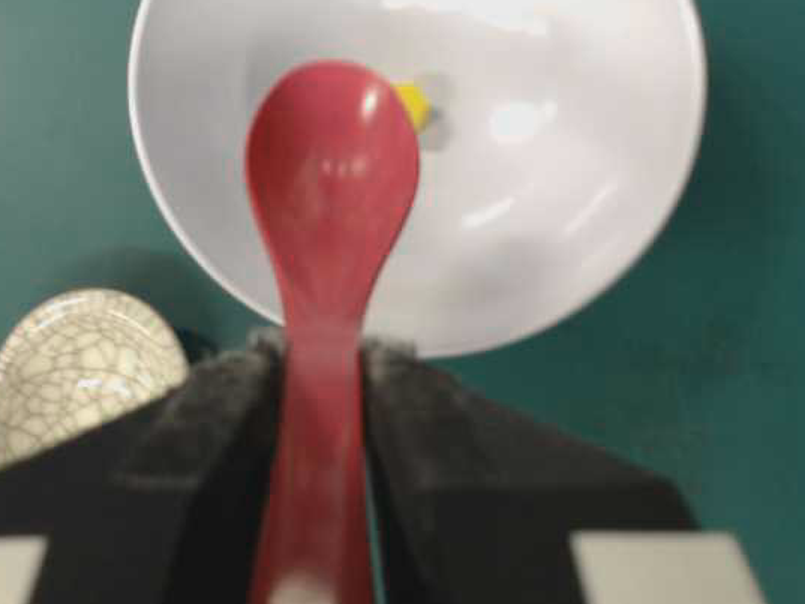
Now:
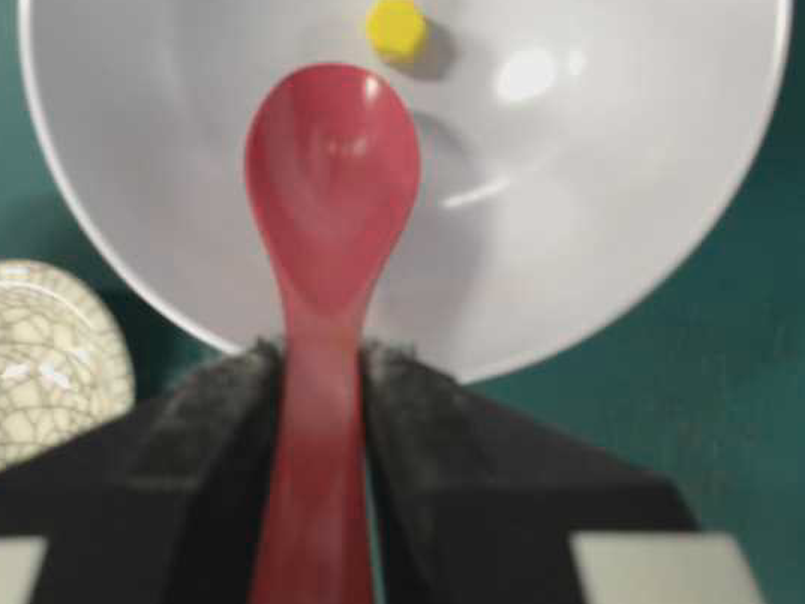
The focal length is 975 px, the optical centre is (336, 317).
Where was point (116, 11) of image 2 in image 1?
[198, 84]
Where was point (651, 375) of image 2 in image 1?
[616, 389]
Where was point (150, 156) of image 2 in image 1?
[221, 193]
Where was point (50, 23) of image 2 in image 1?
[154, 85]
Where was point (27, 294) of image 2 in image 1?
[102, 317]
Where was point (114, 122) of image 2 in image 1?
[196, 164]
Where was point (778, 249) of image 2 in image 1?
[708, 285]
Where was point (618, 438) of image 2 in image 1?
[593, 442]
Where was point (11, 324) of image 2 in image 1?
[82, 350]
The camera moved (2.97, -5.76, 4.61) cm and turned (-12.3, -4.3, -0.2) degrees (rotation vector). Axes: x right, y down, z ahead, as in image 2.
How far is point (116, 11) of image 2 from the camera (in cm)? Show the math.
Same point in image 1: (198, 84)
Lens distortion: small
Corrected for the turn = (198, 84) rotated by (12.3, 4.3, 0.2) degrees = (266, -151)
Disparity in y = -151 − 11 = -162 px
Pixels from centre = -151 − 317 = -468 px
Depth = (focal length × move down − pixels from centre × move ahead) / disparity = (975 × (-5.76) − (-468) × 4.61) / (-162) = (-5616 − (-2157.48)) / (-162) = -3458.52 / (-162) = 21.3 cm
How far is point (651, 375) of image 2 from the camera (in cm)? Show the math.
Same point in image 1: (616, 389)
Lens distortion: small
Corrected for the turn = (616, 389) rotated by (12.3, 4.3, 0.2) degrees = (700, 179)
Disparity in y = 179 − 375 = -196 px
Pixels from centre = 179 − 317 = -138 px
Depth = (focal length × move down − pixels from centre × move ahead) / disparity = (975 × (-5.76) − (-138) × 4.61) / (-196) = (-5616 − (-636.18)) / (-196) = -4979.82 / (-196) = 25.4 cm
